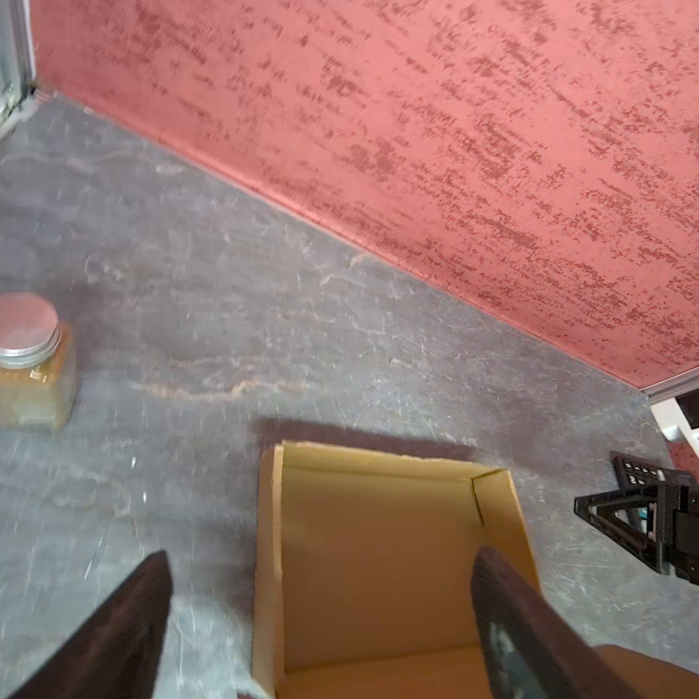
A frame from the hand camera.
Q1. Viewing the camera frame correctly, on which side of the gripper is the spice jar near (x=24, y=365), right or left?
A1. Left.

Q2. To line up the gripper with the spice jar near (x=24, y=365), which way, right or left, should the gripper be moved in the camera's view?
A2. Left.

